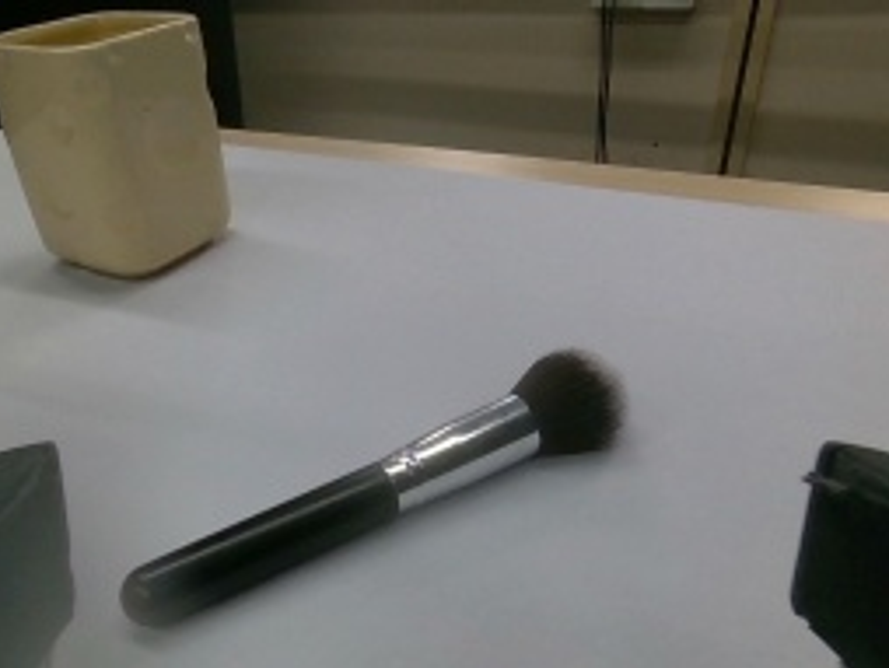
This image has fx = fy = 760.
Input: If you stood in front of the camera looking at it, would the cup at pixel 92,78 be on your right? Answer in JSON.
Output: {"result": "yes"}
Input: For the slowest grab of the cup at pixel 92,78, should the gripper parked at the right or left edge of the picture be used? Answer in JSON.
Output: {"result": "right"}
